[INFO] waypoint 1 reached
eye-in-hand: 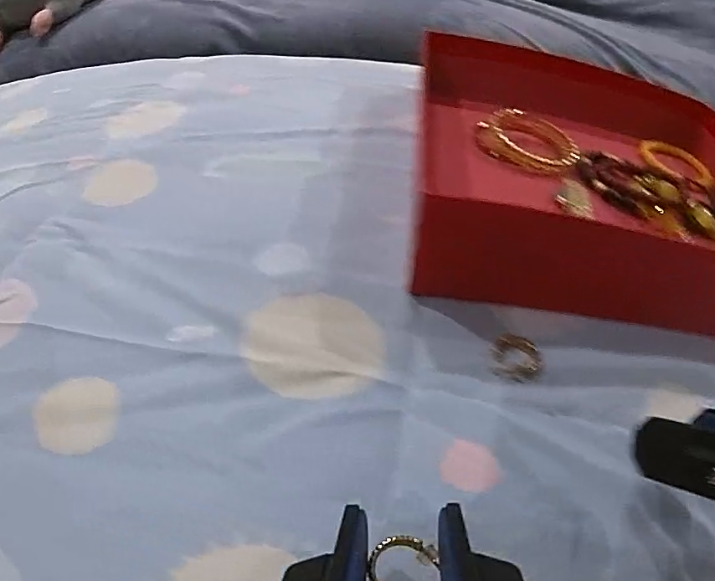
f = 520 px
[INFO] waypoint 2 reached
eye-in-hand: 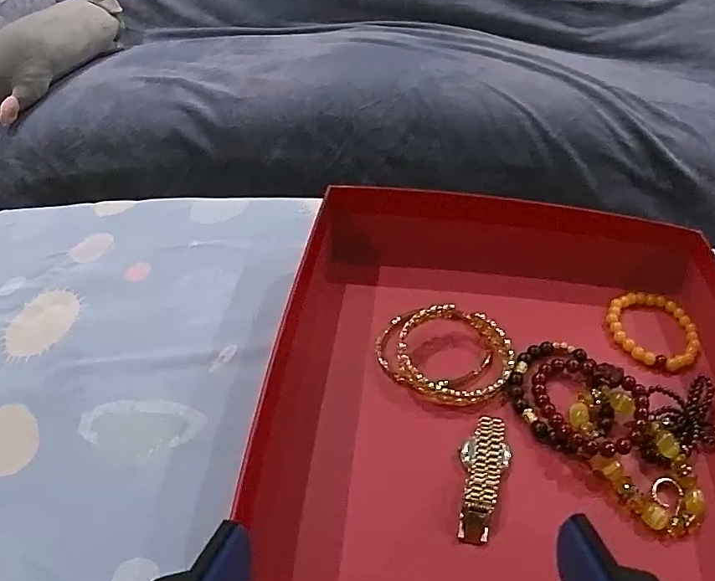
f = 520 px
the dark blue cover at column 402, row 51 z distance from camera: 83.2 cm
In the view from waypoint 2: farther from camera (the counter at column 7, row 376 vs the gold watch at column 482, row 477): the counter
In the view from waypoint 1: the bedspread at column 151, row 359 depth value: 17.9 cm
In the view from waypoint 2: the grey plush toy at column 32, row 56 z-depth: 80.6 cm
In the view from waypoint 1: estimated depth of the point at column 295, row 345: 18.6 cm
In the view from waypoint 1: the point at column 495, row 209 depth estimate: 17.4 cm
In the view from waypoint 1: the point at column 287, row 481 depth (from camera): 14.7 cm
